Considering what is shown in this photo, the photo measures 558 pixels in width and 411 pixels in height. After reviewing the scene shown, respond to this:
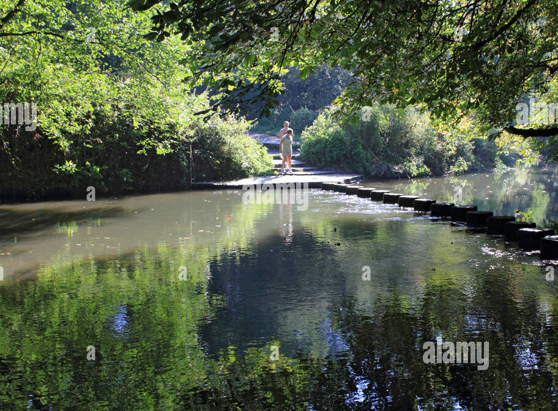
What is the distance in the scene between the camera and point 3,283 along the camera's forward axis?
8.60m

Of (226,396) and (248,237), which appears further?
(248,237)

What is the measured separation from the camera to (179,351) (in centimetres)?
562

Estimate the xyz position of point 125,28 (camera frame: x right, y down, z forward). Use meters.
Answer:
(-5.37, -6.18, 20.21)

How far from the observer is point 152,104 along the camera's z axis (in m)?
22.1

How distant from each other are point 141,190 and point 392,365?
21.6 metres

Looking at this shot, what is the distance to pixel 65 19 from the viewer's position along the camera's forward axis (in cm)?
2006

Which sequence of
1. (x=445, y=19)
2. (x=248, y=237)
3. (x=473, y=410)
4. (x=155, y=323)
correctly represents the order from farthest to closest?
(x=248, y=237)
(x=445, y=19)
(x=155, y=323)
(x=473, y=410)

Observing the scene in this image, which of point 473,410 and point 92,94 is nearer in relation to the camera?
point 473,410

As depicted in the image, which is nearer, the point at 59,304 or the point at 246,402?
the point at 246,402

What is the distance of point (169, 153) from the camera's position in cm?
2649

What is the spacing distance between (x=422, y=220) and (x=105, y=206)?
35.9ft

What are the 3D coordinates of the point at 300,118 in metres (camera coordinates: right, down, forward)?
(1.72, -7.07, 47.00)

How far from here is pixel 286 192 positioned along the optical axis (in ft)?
79.8

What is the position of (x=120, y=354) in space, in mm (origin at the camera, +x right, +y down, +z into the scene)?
(-1548, 1450, 5534)

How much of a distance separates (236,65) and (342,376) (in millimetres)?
4354

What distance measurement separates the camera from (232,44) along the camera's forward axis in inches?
249

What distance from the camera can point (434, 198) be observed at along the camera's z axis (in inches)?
891

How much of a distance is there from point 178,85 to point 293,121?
25913 mm

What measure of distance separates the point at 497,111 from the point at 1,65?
16706mm

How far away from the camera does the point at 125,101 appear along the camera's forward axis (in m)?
24.4

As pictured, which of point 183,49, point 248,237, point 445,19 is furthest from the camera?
point 183,49

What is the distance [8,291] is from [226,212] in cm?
990
